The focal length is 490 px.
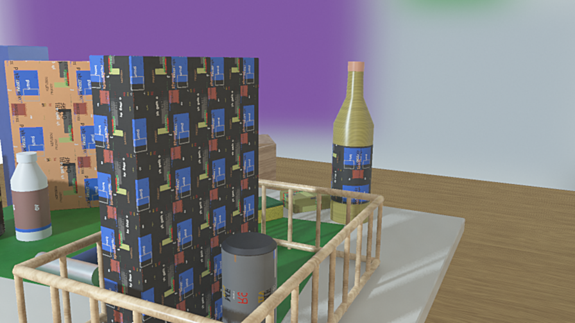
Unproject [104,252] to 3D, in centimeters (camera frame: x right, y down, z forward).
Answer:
(-18.1, 9.0, 48.2)

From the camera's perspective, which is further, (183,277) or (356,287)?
(356,287)

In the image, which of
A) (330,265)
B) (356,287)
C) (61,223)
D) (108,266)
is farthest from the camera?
(61,223)

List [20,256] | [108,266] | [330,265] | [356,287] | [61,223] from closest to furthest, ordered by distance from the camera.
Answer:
[108,266] → [330,265] → [356,287] → [20,256] → [61,223]

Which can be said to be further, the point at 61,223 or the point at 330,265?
the point at 61,223

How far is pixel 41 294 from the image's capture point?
63.5 centimetres

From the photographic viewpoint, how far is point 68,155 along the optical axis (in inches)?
37.80

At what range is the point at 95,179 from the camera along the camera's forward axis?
98.5cm

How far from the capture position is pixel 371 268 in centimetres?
70.0

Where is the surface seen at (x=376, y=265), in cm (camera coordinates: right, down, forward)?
(13.0, 15.2, 71.4)

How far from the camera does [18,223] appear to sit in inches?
31.78

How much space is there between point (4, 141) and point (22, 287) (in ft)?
6.425

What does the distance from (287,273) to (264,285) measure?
259 millimetres

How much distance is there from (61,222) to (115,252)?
0.503 metres

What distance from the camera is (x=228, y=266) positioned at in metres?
0.450

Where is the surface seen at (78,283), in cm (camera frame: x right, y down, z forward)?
(-18.2, 10.6, 42.5)

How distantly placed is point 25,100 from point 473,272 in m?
2.492

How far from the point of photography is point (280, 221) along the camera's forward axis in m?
0.929

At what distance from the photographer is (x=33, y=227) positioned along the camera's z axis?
2.656 ft

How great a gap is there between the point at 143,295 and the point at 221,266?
114 mm

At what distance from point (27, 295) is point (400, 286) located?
0.494 m

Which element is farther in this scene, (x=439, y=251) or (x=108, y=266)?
(x=439, y=251)

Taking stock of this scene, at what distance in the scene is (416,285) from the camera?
677 millimetres
